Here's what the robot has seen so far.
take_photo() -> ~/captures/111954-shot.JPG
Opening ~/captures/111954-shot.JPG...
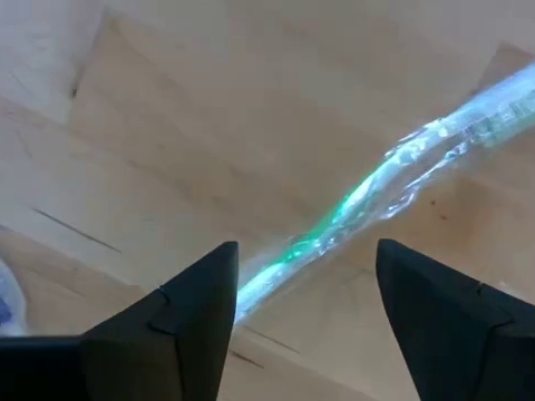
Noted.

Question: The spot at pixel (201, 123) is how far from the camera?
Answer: Around 129 mm.

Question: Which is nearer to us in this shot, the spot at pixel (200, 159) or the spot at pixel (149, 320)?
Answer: The spot at pixel (149, 320).

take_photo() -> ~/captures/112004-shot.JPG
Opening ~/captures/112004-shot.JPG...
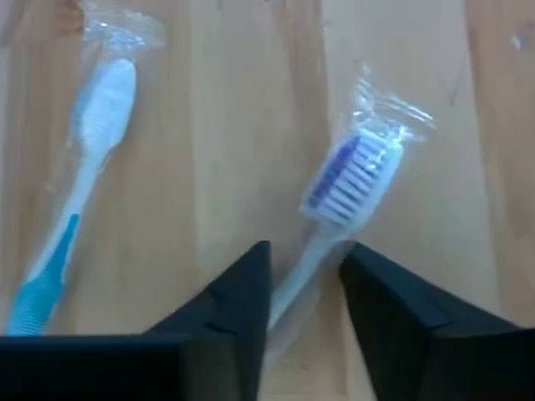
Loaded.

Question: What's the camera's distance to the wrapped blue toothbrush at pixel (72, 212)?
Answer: Around 116 mm.

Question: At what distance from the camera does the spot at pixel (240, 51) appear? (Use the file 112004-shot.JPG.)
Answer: Around 111 mm.

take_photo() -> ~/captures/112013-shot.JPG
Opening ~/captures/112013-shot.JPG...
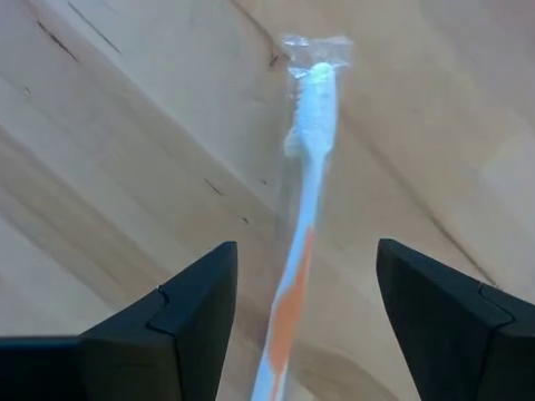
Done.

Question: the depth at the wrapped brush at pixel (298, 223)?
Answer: Around 142 mm.

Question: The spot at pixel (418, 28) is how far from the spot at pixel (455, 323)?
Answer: Around 110 mm.

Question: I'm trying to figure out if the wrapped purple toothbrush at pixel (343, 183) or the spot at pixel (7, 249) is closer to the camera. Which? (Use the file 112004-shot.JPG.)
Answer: The wrapped purple toothbrush at pixel (343, 183).

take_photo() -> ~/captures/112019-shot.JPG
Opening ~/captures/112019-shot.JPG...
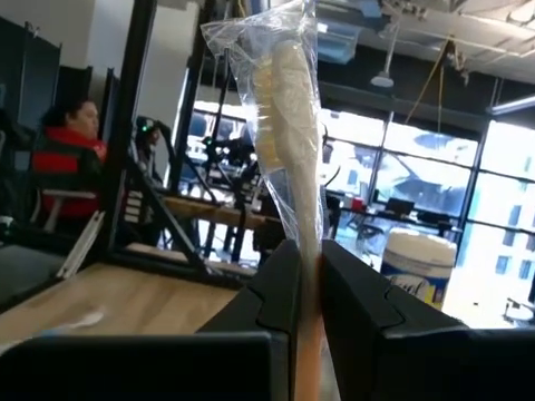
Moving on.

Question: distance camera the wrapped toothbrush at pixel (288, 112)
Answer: Around 116 mm.

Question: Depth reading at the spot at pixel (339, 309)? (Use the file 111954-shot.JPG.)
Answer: Around 136 mm.

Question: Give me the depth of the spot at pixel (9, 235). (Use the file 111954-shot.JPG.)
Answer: Around 146 mm.

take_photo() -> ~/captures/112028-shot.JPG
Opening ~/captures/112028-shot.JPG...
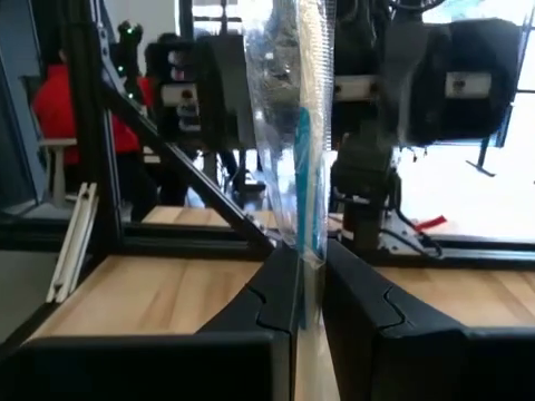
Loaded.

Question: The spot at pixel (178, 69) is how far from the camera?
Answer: Around 201 mm.

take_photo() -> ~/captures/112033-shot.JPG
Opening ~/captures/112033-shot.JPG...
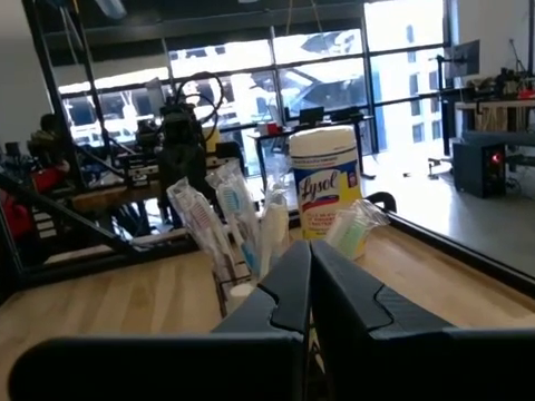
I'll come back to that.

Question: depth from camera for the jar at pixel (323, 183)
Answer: Around 544 mm.

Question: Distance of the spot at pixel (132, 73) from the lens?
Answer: Around 4014 mm.

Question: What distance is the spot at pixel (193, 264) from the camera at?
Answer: Around 680 mm.

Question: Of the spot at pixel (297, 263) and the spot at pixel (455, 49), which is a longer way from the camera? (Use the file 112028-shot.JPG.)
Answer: The spot at pixel (455, 49).

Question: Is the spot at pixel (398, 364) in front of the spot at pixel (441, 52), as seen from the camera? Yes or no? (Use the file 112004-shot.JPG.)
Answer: Yes.

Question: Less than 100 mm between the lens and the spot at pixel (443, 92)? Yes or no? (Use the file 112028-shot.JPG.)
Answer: No.

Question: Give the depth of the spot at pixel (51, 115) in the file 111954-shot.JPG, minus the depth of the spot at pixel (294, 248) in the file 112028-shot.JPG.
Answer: 39 mm.

